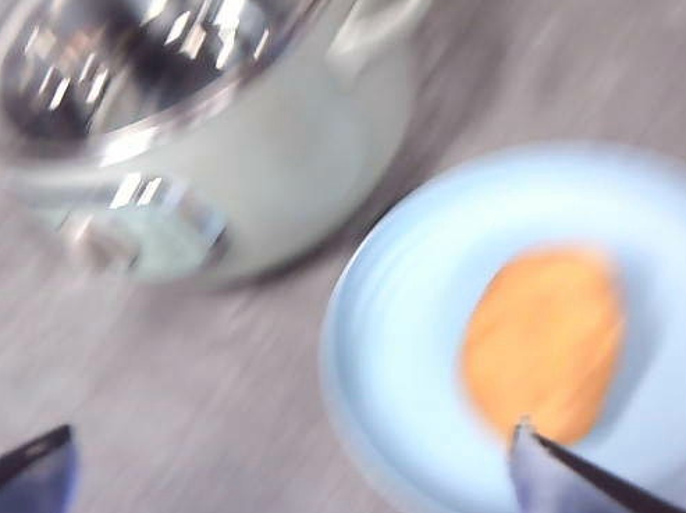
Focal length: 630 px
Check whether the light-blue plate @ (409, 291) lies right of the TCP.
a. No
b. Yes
b.
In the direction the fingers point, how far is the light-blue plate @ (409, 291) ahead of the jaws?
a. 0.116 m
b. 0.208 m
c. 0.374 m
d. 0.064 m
b.
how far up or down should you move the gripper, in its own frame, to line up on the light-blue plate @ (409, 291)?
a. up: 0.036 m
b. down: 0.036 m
b.
